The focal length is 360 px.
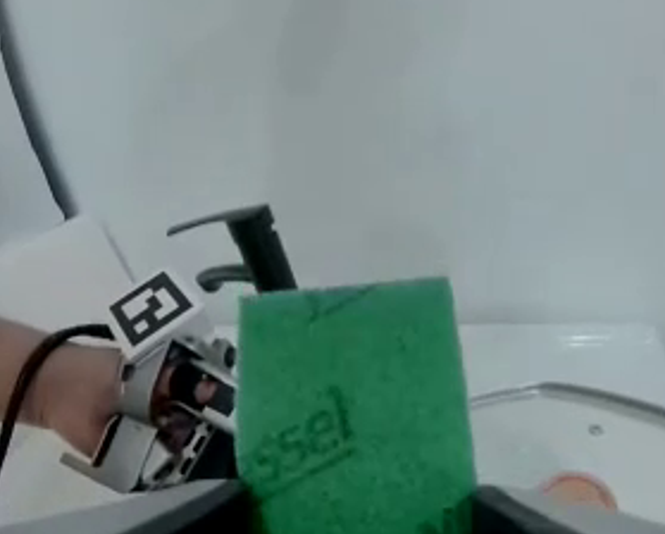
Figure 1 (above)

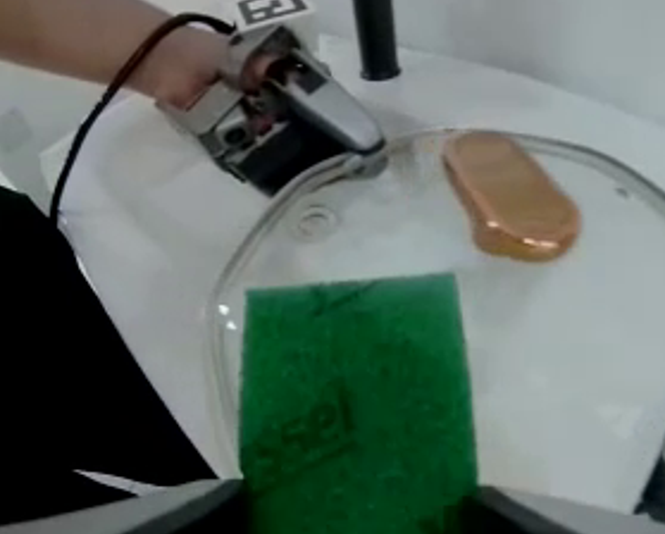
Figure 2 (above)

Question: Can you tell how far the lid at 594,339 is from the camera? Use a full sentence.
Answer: Along the camera's viewing axis, the lid at 594,339 is 16.1 centimetres out.

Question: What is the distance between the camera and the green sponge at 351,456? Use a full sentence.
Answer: The distance between the lens and the green sponge at 351,456 is 8.5 centimetres.

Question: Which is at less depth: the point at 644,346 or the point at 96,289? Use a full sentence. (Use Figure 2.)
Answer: Comparing the point at 644,346 and the point at 96,289, the smaller distance from the camera belongs to the point at 644,346.

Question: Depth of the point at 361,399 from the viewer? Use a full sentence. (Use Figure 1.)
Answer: Relative to the camera, the point at 361,399 sits at a depth of 9.9 centimetres.

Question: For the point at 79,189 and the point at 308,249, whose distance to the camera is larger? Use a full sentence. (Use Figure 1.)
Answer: When the point at 79,189 and the point at 308,249 are compared by camera distance, the farther is the point at 79,189.

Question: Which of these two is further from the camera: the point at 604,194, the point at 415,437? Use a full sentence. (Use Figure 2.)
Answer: Between the point at 604,194 and the point at 415,437, the more distant from the lens is the point at 604,194.

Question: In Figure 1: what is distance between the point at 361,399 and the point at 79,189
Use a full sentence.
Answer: The point at 79,189 lies at a distance from the point at 361,399 of about 71.8 centimetres.

